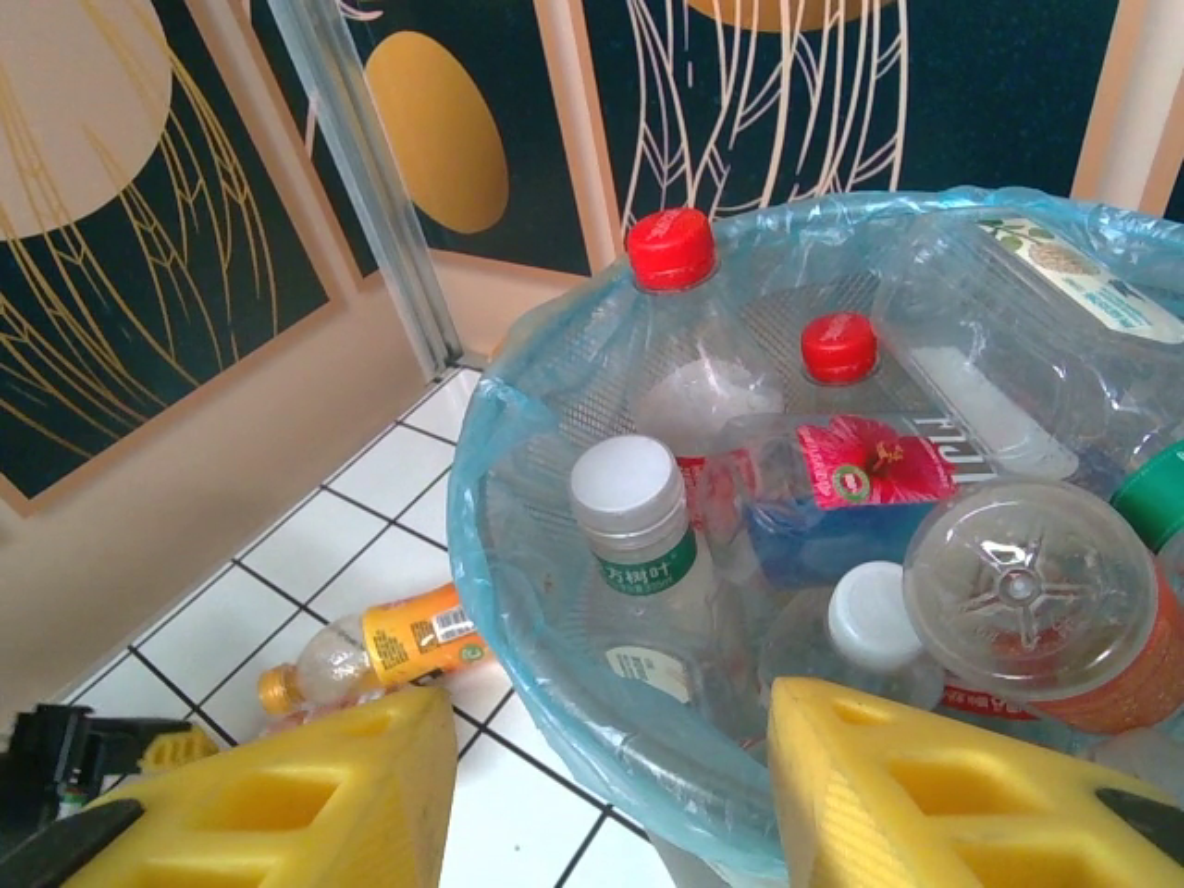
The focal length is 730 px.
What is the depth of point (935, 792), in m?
0.070
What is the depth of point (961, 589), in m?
0.196
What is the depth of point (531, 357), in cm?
26.5
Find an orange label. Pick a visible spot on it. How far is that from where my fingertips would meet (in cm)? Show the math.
Where the fingertips would meet: at (607, 721), depth ≈ 9.3 cm
Orange label: at (420, 637), depth ≈ 46.7 cm
Forward = object depth - fingertip depth = 46.7 - 9.3 = 37.4 cm
Right of the fingertips ≈ -11.1 cm
Down from the fingertips ≈ 8.4 cm
Total distance = √(forward² + right² + down²) = √(37.4² + (-11.1)² + 8.4²) = 39.9 cm
